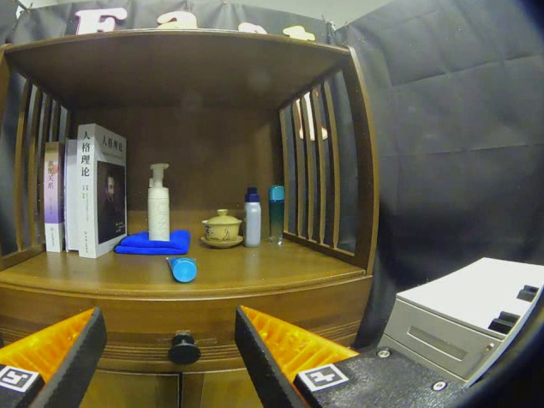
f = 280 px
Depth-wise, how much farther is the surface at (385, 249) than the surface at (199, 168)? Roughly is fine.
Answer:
Depth difference is 547 mm.
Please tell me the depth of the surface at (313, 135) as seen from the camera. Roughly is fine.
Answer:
Roughly 594 mm from the viewpoint.
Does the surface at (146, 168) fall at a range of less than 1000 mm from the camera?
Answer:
Yes
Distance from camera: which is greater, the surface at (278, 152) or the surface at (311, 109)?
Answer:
The farther one is the surface at (278, 152).
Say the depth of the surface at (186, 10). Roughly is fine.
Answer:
Depth: 982 mm.
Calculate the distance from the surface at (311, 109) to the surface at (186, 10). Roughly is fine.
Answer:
Somewhere around 1019 mm.
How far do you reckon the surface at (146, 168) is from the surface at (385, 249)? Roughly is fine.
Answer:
Looks like 1072 mm.
